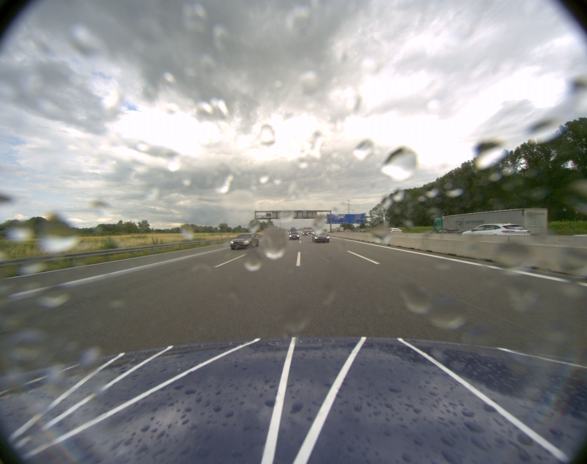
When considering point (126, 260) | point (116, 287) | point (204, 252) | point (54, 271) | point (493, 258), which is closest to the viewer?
point (116, 287)

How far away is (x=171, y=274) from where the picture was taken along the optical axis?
856 centimetres

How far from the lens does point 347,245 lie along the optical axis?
20.6 meters

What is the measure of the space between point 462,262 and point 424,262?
1525 mm

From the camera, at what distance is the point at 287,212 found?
73831 mm

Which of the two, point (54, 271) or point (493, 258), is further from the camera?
point (54, 271)

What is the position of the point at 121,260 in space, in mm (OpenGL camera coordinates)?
(-12196, -1841, -14544)

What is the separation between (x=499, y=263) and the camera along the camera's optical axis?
842 centimetres

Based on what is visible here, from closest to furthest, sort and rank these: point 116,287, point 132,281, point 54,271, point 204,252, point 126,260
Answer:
point 116,287 → point 132,281 → point 54,271 → point 126,260 → point 204,252

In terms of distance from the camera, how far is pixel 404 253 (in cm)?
1291

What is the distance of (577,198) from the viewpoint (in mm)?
67457

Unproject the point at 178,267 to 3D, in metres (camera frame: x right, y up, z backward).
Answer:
(-5.98, -1.68, -10.58)

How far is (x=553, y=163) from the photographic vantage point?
67.4 metres

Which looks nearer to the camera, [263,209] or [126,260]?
[126,260]

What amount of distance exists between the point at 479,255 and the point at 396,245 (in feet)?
26.9

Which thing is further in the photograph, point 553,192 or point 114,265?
point 553,192

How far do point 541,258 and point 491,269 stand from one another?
53.3 inches

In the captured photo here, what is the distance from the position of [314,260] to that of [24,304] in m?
9.94

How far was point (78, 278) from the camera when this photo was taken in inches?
327

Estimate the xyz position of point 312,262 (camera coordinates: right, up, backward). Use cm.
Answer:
(93, -145, -1065)

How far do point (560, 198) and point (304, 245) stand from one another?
330ft

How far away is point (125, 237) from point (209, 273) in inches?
1974

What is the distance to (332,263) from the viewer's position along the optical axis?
403 inches
